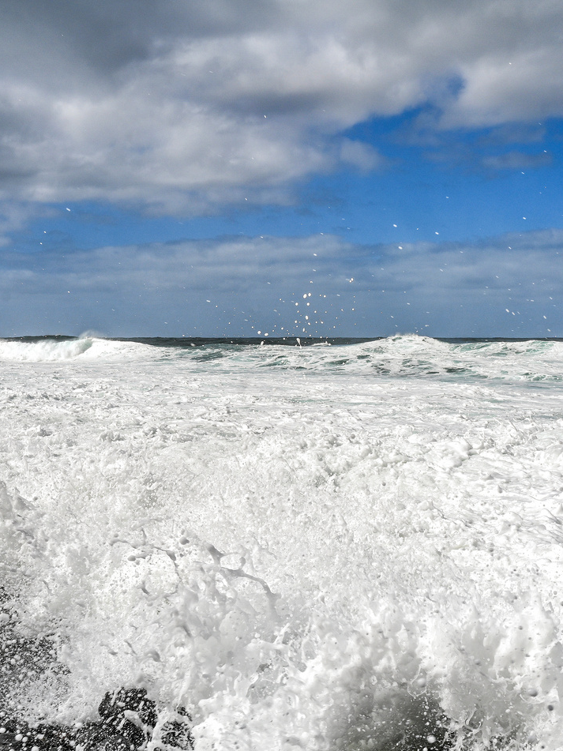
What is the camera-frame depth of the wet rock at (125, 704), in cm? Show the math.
Edge pixels: (98, 705), (157, 714)
Real size parallel to the image plane ≈ 27.2 cm
Apparent size = √((157 - 98)² + (714 - 705)²) = 60 px
Focal length ≈ 690 px
Depth = focal length · real size / apparent size = 690 · 27.2 / 60 = 312.8 cm
